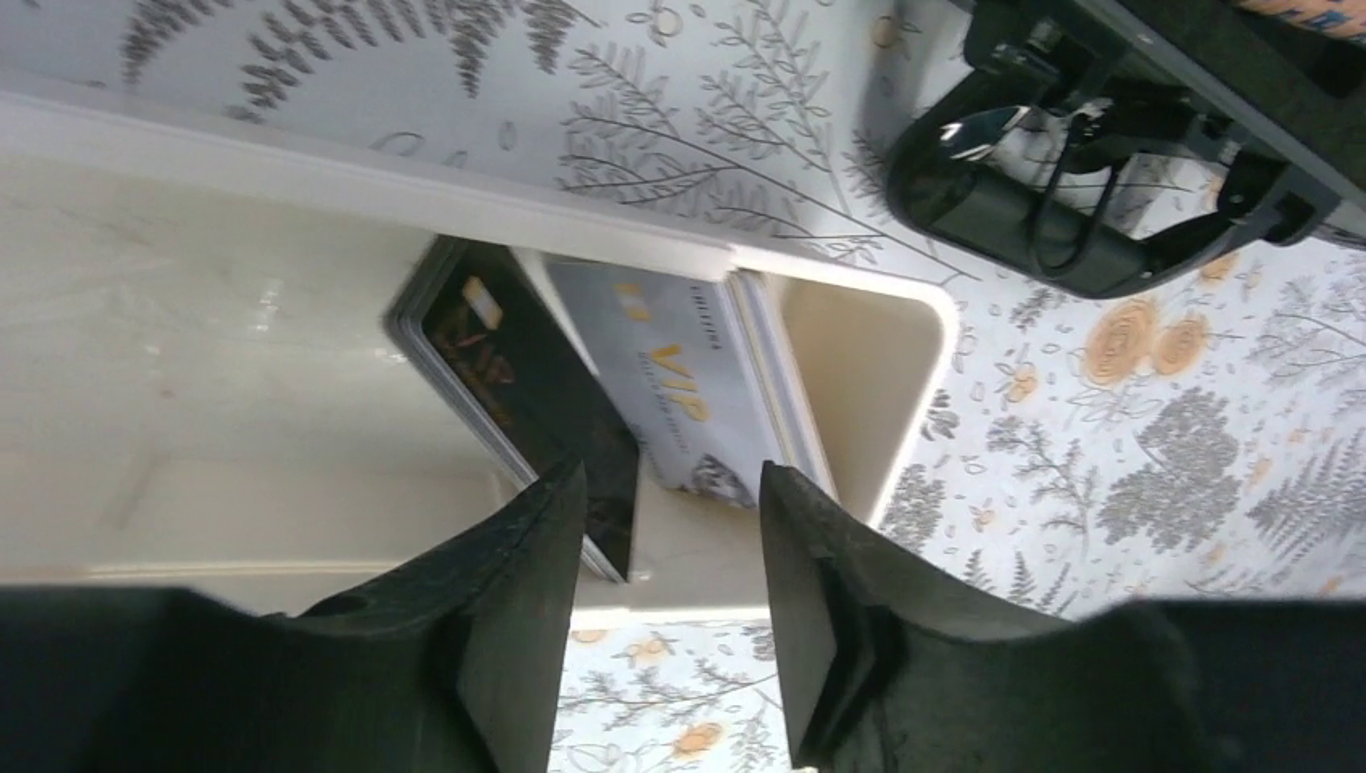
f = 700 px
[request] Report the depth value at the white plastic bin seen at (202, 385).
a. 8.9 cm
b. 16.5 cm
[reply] b
